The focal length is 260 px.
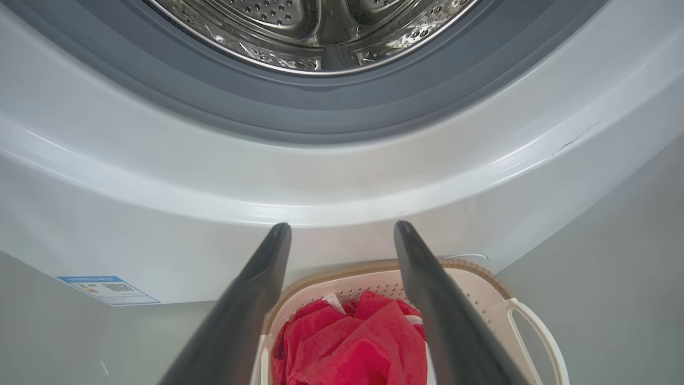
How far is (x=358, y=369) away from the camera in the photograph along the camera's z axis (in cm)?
22.8

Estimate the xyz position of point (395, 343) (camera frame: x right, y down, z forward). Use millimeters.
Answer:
(50, 136, 246)

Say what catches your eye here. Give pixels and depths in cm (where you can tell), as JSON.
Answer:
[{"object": "clothes", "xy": [352, 341], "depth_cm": 23.1}, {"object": "blue label", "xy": [107, 289]}, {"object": "steel drum", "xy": [320, 27]}]

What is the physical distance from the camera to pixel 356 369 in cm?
22.8

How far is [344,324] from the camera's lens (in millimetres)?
255

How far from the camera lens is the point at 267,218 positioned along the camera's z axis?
9.39 inches

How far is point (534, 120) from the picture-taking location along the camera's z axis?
0.183 metres

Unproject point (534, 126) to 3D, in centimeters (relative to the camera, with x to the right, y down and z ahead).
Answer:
(14.1, -5.6, 18.6)

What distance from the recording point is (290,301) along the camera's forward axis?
0.287 metres

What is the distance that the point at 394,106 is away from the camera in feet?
0.610

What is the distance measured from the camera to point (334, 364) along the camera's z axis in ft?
0.742
